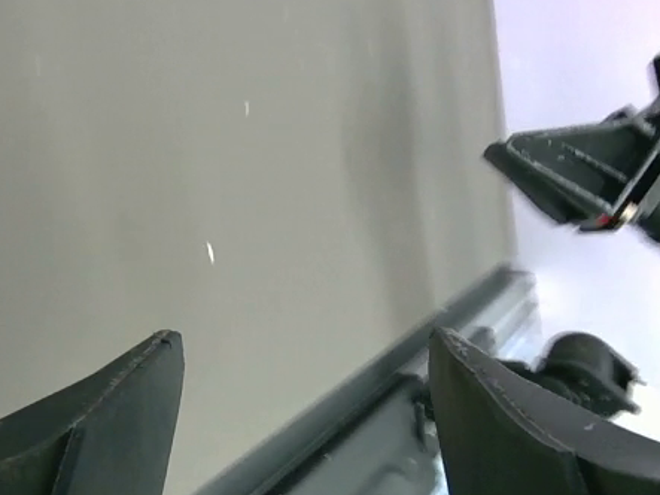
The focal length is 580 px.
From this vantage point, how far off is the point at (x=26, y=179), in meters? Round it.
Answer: 0.22 m
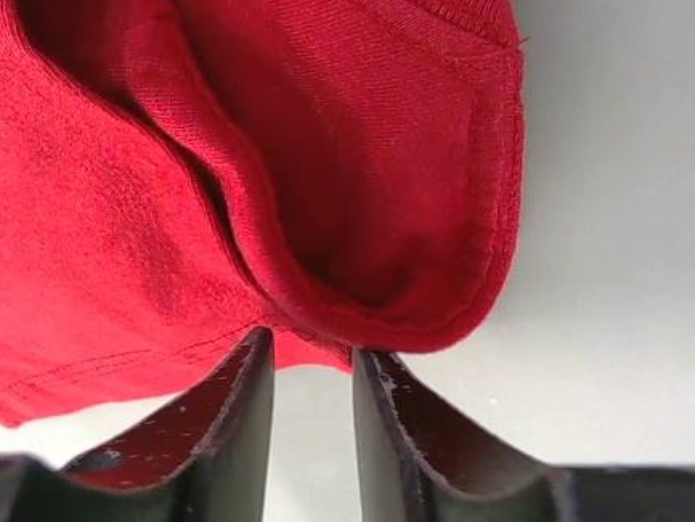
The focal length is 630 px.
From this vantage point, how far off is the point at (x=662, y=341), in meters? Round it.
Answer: 0.14 m
